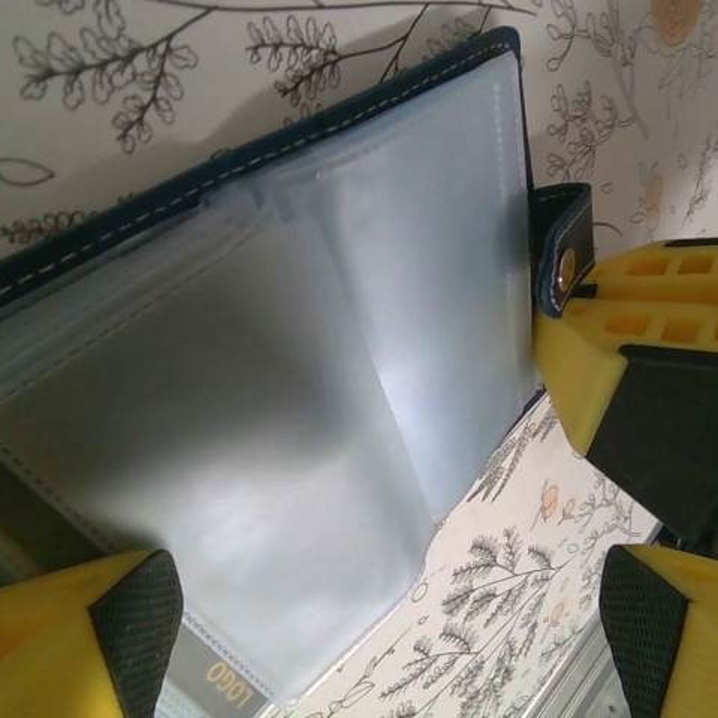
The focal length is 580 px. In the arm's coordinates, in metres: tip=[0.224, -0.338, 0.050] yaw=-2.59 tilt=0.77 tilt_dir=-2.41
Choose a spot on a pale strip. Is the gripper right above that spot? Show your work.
Pale strip: pixel (234, 691)
Where the gripper would land: (294, 511)
Offset right in the picture ≈ -0.016 m
Offset up in the picture ≈ -0.037 m
Picture right, in the arm's axes = (cos(yaw), sin(yaw)) = (cos(-2.59), sin(-2.59)) = (-0.852, -0.524)
Picture up, in the arm's axes = (-sin(yaw), cos(yaw)) = (0.524, -0.852)
Move = offset right * picture right + offset up * picture up = -0.016 * (-0.852, -0.524) + (-0.037) * (0.524, -0.852) = (-0.006, 0.040) m
Goal = tip + move = (0.224, -0.338) + (-0.006, 0.040) = (0.218, -0.298) m
Distance to move = sqrt((-0.006)^2 + 0.040^2) = 0.040 m
Lined up (within 0.02 m)? 0.040 >= 0.02, so no
